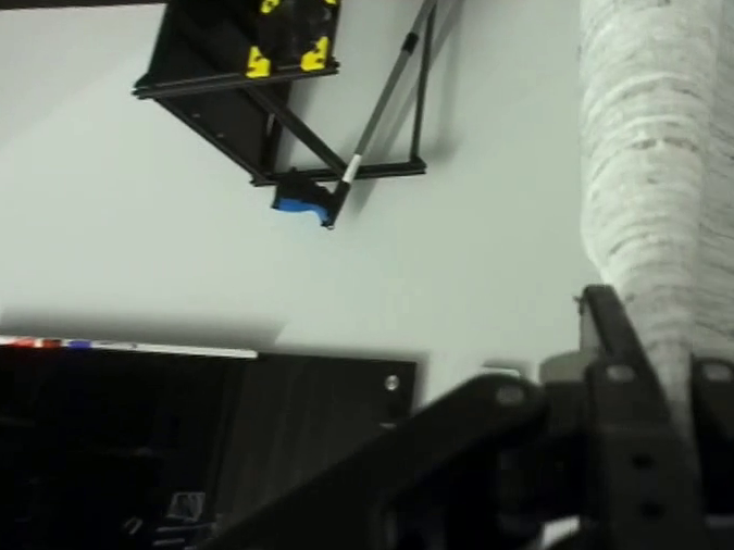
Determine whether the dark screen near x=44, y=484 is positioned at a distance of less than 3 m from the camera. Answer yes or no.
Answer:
yes
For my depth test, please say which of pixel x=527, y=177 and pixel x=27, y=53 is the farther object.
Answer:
pixel x=27, y=53
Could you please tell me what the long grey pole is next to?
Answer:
The long grey pole is next to a black frame.
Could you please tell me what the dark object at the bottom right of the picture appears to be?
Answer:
It appears to be part of the robot's black gripper.
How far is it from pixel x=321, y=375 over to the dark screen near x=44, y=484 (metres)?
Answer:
0.60
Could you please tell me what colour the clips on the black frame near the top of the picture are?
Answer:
The clips are yellow.
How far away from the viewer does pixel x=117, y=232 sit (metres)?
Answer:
1.93
